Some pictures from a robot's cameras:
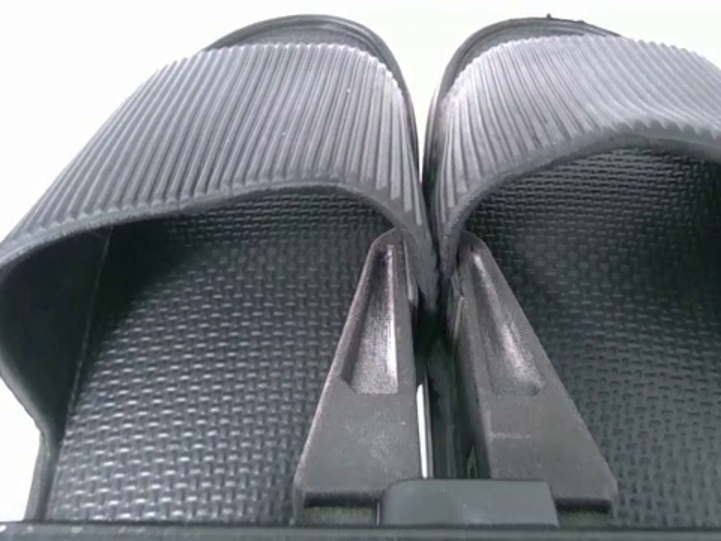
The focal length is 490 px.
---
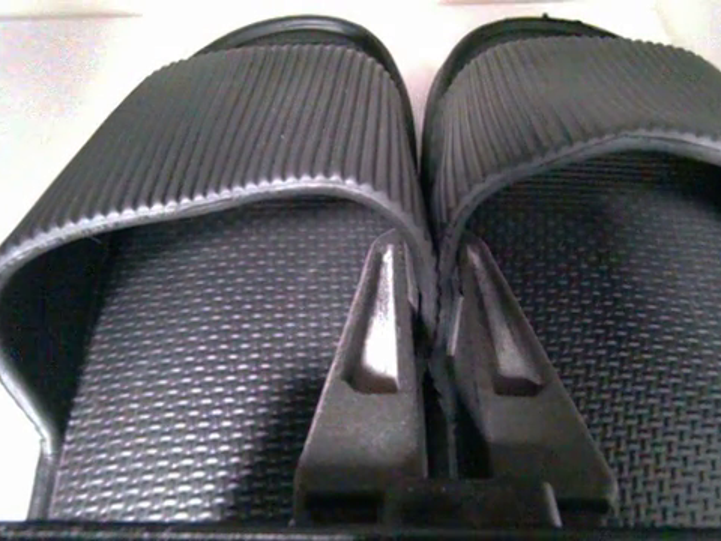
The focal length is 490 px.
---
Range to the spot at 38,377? 12.0 cm.
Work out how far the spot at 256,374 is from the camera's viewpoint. 12.6 cm.
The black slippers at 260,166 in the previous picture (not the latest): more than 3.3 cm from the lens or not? Yes.
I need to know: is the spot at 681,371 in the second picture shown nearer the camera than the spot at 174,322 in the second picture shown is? Yes.
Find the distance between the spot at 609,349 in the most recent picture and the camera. 11.8 cm.
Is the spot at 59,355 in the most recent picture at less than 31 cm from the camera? Yes.
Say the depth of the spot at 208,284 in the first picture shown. 11.1 cm.
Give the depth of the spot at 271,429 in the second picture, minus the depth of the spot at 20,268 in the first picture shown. 3.1 cm.
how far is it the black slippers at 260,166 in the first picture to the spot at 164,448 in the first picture 5.9 cm.
